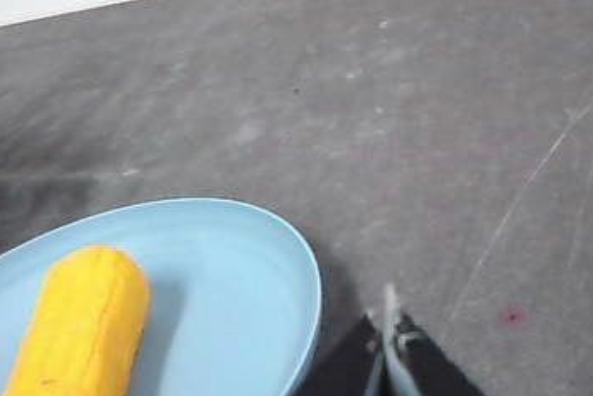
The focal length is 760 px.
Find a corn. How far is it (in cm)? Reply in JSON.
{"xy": [70, 364], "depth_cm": 27.2}
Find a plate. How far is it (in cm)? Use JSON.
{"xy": [247, 288], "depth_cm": 34.0}
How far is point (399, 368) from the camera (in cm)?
10.6
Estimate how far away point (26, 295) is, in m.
0.36
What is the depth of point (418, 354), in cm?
11.0
